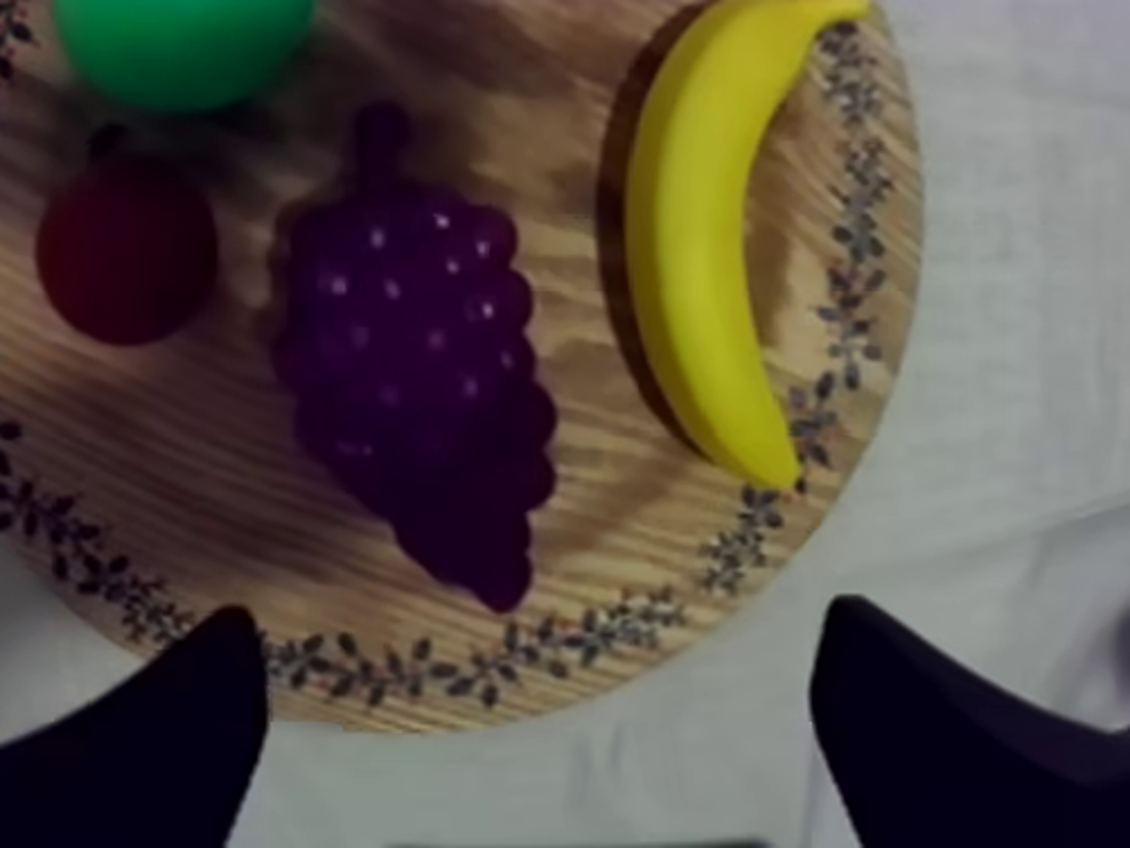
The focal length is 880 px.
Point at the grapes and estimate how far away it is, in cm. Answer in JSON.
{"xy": [418, 384], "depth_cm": 20.7}
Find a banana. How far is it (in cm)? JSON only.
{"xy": [725, 224], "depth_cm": 22.6}
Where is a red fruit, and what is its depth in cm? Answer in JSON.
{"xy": [127, 246], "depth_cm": 19.3}
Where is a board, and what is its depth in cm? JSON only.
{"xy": [217, 486], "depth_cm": 25.6}
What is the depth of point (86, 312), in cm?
19.9
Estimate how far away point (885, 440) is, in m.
0.29
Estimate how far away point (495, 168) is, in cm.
24.9
